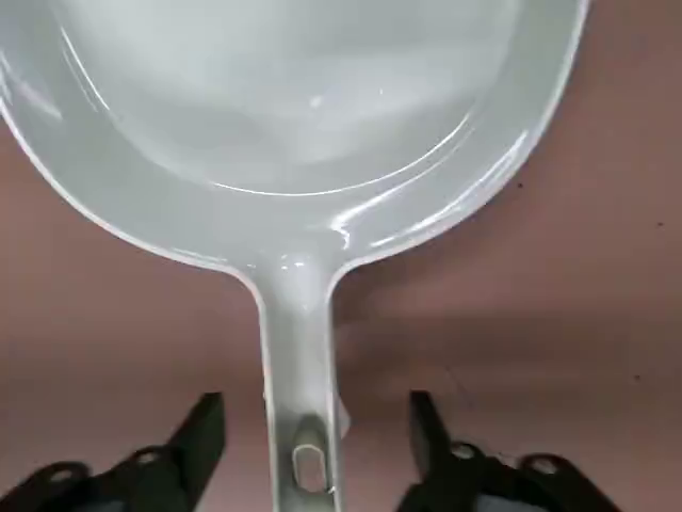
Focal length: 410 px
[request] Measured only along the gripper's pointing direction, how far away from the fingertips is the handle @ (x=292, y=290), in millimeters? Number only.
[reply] 10
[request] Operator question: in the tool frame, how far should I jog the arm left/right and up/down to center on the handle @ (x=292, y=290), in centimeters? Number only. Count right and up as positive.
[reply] (-1.1, 4.1)
